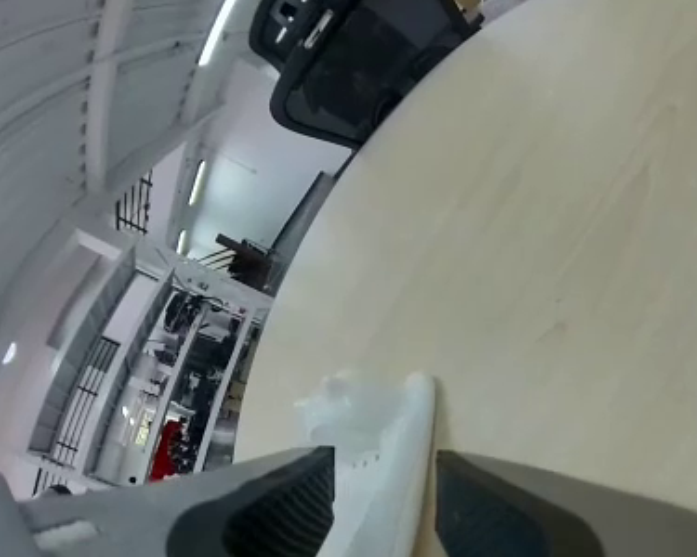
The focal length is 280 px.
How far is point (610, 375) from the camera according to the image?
0.198 ft

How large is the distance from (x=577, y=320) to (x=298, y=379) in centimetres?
27.2

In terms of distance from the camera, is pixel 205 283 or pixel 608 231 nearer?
pixel 608 231

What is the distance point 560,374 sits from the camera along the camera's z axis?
0.08m

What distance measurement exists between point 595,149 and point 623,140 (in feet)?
0.05

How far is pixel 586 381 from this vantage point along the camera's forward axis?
0.218 feet

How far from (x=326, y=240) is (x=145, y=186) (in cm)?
497.0

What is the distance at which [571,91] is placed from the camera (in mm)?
130

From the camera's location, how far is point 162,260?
2281 mm

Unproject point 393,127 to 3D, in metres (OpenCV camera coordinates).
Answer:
(0.076, -0.283, 0.495)

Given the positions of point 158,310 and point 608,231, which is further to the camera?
point 158,310

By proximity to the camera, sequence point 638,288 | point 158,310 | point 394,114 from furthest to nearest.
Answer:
1. point 158,310
2. point 394,114
3. point 638,288

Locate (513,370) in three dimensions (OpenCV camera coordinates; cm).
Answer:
(6.3, 3.5, 9.3)

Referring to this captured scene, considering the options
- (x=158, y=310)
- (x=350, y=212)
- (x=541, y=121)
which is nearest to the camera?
(x=541, y=121)

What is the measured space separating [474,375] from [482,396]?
0.41 inches

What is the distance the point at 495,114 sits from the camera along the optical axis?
7.93 inches

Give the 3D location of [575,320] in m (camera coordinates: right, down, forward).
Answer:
(0.080, 0.013, 0.080)

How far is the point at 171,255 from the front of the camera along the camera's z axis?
2243 millimetres

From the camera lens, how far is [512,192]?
5.64 inches

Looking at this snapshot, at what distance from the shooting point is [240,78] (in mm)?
3736

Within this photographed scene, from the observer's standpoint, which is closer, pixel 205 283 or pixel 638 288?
pixel 638 288

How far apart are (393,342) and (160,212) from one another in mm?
5377

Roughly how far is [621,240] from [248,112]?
198.28 inches
